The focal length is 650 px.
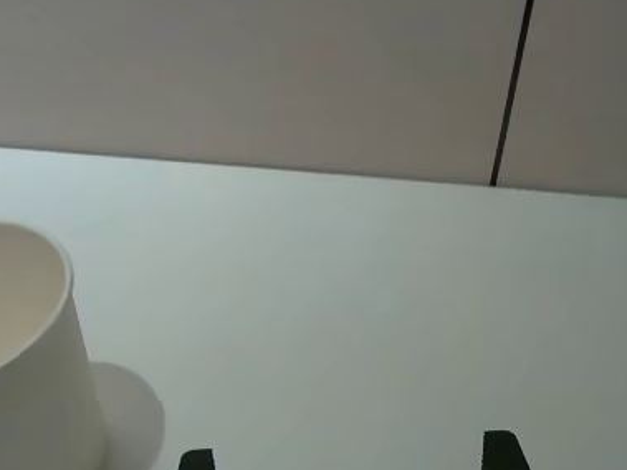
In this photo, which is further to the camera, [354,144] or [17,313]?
[354,144]

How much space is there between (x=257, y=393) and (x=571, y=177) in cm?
27.1

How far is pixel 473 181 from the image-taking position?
0.476m

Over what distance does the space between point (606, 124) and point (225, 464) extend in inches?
12.65

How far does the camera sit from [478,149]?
0.458m

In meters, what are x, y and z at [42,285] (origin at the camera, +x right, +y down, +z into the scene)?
(-0.118, 0.022, 0.285)

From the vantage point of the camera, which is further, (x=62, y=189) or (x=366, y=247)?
(x=62, y=189)

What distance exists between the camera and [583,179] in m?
0.460

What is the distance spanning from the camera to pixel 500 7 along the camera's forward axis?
1.283 ft

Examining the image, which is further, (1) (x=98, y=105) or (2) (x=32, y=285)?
(1) (x=98, y=105)

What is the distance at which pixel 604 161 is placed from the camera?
0.447 m

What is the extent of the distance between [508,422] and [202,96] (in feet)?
0.980

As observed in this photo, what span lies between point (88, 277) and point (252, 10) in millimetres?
200

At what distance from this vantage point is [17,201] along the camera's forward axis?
0.481 meters

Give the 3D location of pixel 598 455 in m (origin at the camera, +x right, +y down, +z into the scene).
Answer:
(0.144, 0.112, 0.319)

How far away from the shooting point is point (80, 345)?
0.267 metres

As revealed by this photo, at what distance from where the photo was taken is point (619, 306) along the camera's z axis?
0.389m
